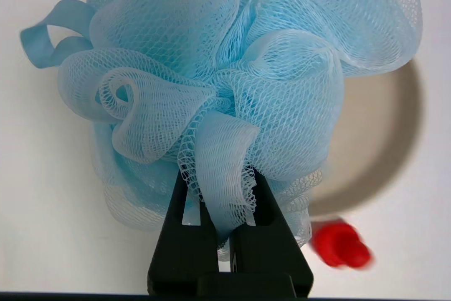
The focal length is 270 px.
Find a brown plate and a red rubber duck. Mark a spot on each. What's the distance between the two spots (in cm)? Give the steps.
Brown plate: pixel (381, 138), depth ≈ 29.0 cm
Red rubber duck: pixel (341, 244), depth ≈ 26.5 cm
Difference in the image plane ≈ 12.0 cm
Depth difference = 29.0 - 26.5 = 2.5 cm
Distance = √(difference in the image plane² + depth difference²) = √(12.0² + 2.5²) = 12.3 cm
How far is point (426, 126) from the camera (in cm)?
29.2
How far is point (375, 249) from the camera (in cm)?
29.6
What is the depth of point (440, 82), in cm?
29.0
